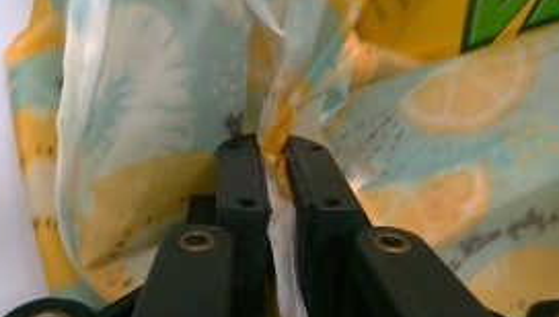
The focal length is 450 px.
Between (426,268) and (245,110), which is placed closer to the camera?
(426,268)

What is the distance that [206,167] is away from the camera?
0.10m

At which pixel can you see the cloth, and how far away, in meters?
(142, 83), 0.083 meters

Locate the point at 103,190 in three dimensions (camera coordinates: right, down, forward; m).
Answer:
(-0.035, 0.006, 0.085)

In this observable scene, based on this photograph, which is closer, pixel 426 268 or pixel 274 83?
pixel 426 268

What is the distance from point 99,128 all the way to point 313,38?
0.05m

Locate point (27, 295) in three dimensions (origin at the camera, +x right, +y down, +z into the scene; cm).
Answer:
(-5.9, 3.2, 9.7)

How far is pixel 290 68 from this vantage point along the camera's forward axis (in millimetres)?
95

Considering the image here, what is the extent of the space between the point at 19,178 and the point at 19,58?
0.03 metres

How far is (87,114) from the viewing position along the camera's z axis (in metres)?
0.08

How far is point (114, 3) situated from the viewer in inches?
3.06

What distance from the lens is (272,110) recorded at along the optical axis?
98 millimetres

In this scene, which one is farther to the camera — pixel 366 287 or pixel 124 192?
pixel 124 192

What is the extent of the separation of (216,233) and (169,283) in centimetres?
1.4

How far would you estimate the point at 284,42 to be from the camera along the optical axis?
0.09 meters

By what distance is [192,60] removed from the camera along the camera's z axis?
8.5cm

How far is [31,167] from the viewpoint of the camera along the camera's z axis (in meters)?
0.10
